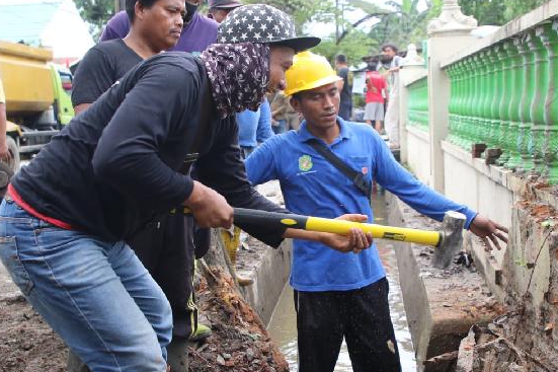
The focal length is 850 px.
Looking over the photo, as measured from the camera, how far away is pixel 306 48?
10.4 feet

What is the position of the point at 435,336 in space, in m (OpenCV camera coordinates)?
(1.01, 0.96, 5.40)

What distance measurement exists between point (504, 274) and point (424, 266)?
181 cm

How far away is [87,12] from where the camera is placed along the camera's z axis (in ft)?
159

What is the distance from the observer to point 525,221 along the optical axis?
4520 mm

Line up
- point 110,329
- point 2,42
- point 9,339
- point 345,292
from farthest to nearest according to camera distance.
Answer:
point 2,42, point 9,339, point 345,292, point 110,329

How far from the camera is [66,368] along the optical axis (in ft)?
14.0

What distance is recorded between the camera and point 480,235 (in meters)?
4.07

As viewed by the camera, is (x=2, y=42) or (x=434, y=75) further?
(x=2, y=42)

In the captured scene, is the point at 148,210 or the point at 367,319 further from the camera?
the point at 367,319

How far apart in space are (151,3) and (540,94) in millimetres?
2429

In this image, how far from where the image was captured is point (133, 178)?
2.58 metres

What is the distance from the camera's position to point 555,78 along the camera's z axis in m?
4.73

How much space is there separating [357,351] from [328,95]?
1278 millimetres

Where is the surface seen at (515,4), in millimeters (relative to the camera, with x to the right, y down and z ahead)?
(7284, -5573, 25989)

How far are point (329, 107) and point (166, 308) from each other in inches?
57.2

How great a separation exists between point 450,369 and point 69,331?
10.4ft

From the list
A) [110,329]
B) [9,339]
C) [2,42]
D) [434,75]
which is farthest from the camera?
[2,42]

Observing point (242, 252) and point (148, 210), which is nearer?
point (148, 210)

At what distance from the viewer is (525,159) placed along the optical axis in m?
5.44

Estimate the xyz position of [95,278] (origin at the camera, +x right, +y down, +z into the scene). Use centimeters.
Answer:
(-59, 30, 275)

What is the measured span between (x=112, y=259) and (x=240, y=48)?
0.85m

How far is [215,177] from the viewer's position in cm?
348
